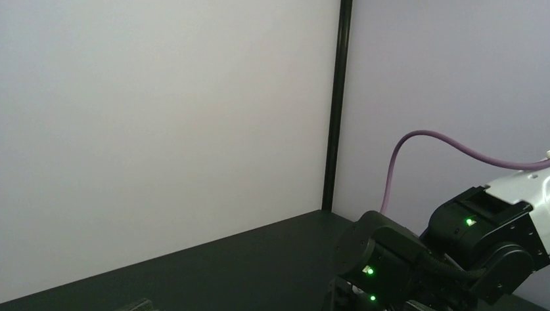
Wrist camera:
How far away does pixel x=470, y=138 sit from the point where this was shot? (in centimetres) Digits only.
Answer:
71.3
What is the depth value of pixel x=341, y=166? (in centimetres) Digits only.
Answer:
105.3
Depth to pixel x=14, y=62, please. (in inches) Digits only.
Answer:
19.9
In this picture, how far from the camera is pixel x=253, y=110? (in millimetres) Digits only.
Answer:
830
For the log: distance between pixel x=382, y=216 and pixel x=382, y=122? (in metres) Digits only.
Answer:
0.703
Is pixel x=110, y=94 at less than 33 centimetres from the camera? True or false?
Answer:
False
